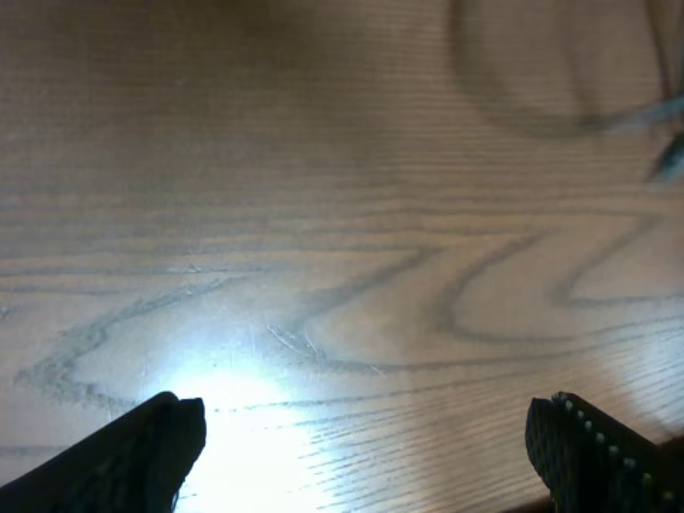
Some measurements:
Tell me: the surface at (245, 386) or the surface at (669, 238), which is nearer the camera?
The surface at (245, 386) is closer to the camera.
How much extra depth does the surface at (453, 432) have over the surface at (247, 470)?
The surface at (453, 432) is 4.1 centimetres farther back.
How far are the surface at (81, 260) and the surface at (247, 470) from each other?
It comes to 14.2 centimetres.
